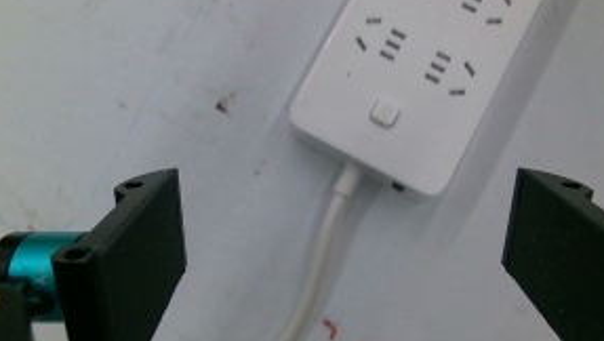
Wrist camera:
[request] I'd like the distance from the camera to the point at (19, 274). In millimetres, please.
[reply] approx. 79 millimetres
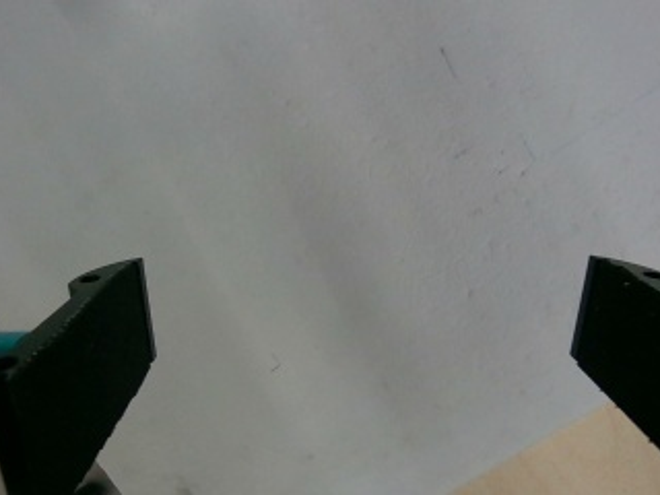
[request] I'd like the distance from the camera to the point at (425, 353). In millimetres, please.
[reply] approx. 213 millimetres
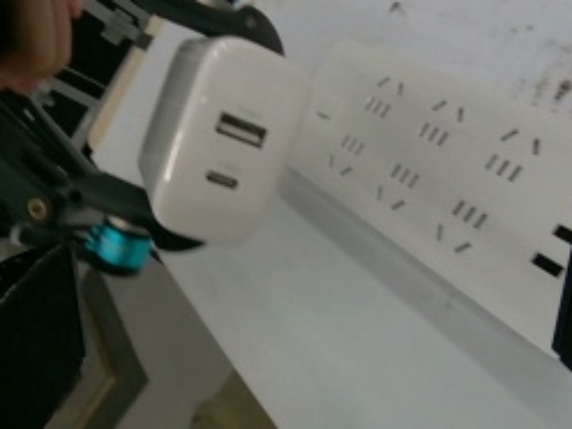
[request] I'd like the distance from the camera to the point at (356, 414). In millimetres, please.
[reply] approx. 265 millimetres
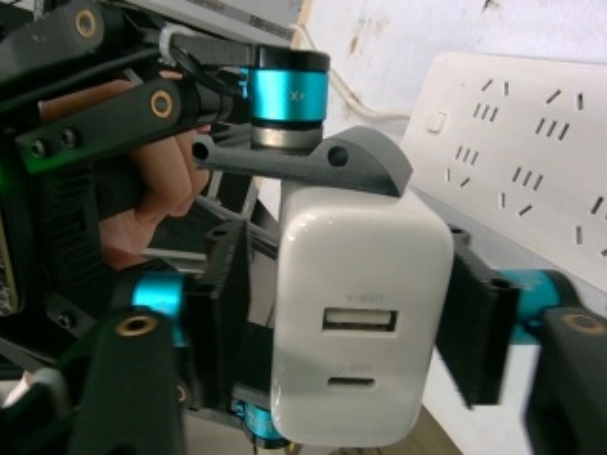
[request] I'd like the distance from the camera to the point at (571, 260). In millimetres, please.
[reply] approx. 182 millimetres
